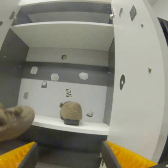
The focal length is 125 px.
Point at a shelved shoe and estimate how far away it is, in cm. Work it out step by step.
Position in the image: (70, 111)
Endpoints: (60, 113), (82, 113)
Span in pixels = 82 - 60 = 22 px
Physical span ≈ 8.0 cm
Depth = focal length · physical span / span in pixels = 125 · 8.0 / 22 = 45.5 cm
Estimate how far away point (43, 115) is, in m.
0.681
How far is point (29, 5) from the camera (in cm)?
48.6
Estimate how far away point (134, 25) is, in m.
0.204
